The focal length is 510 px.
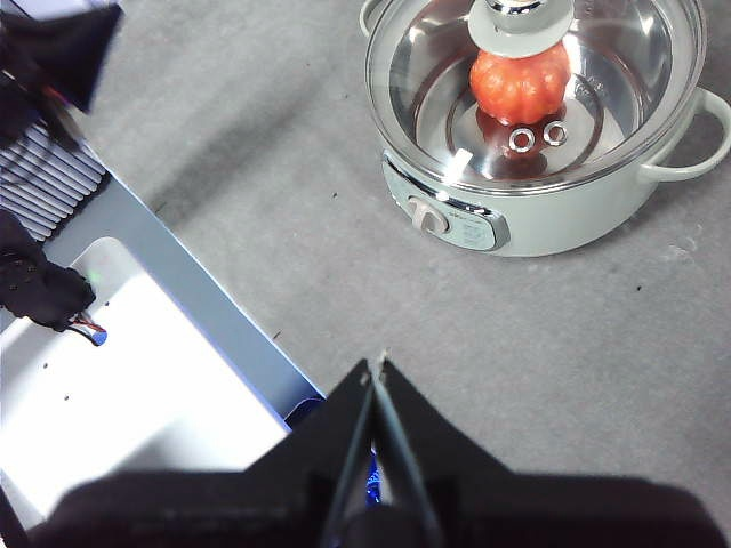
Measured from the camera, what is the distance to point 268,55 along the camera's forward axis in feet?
2.071

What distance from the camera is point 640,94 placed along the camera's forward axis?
0.423 metres

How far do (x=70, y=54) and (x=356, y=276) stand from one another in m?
0.291

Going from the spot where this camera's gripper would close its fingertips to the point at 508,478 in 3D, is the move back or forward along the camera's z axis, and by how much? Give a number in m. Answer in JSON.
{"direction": "back", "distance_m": 0.076}

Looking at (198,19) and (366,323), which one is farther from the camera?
(198,19)

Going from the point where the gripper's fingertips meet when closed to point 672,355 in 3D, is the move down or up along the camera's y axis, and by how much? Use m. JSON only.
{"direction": "down", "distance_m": 0.040}

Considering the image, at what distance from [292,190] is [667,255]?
364 millimetres

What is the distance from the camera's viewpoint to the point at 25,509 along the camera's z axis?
49.5 cm

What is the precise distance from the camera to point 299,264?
1.715 ft

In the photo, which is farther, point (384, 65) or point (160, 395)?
point (160, 395)

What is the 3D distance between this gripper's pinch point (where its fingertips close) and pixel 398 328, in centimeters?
34.4

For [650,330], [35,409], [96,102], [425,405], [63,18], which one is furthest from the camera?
[96,102]

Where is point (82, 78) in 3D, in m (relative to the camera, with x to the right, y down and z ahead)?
(-0.219, -0.146, 0.389)

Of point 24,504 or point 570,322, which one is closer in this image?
point 570,322

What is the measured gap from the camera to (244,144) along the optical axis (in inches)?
23.35

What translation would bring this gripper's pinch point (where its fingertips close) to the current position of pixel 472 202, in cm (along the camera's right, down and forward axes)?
(7.0, -7.6, 23.4)

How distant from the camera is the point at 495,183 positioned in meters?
0.355

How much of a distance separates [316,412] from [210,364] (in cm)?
43.9

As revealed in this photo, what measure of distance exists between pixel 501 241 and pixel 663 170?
4.63 inches

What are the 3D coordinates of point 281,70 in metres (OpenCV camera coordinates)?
(-0.111, -0.242, 0.618)

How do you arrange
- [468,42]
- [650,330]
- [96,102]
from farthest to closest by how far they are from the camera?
1. [96,102]
2. [468,42]
3. [650,330]

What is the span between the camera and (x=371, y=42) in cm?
42.6

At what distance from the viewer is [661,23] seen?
37.9cm

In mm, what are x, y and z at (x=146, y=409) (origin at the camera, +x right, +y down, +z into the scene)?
(-221, 133, 503)

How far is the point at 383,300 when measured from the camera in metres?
0.488

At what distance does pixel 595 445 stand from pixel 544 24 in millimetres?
311

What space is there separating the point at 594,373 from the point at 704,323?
9.4 centimetres
